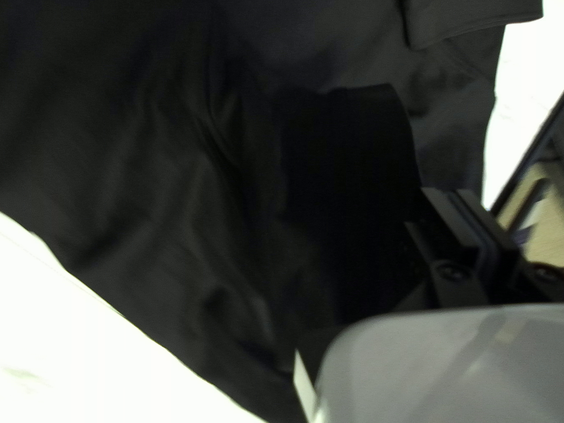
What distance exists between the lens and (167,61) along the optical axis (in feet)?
0.706

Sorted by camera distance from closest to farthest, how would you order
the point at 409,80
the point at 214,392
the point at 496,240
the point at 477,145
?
the point at 496,240 → the point at 214,392 → the point at 409,80 → the point at 477,145

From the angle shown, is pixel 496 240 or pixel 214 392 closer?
pixel 496 240

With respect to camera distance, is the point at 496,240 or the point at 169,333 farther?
the point at 169,333

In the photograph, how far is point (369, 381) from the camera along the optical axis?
0.067m

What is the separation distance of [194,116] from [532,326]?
0.189 meters

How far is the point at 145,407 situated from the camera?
242 mm

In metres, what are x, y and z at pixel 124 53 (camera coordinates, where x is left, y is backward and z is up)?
(0.077, -0.206, 0.077)

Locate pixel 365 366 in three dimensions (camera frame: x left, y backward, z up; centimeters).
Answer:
(-1.4, -6.9, -2.5)

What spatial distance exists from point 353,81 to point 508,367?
251mm

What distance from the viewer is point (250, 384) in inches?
10.05

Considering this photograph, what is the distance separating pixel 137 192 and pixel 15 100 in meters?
0.067

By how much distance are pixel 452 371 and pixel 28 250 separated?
0.207 meters

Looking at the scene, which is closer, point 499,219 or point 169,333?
point 169,333

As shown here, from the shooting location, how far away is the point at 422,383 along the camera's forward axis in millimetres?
66

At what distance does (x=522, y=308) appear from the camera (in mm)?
79

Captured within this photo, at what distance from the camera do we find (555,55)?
1.313 feet

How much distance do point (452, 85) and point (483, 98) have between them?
0.037 metres

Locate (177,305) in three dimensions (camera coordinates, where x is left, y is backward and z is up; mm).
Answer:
(58, -233, -52)

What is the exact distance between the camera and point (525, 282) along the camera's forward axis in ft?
0.361

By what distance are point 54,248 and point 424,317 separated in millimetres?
189

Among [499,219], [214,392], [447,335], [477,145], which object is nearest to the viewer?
[447,335]

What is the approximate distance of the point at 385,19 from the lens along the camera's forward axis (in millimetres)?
297
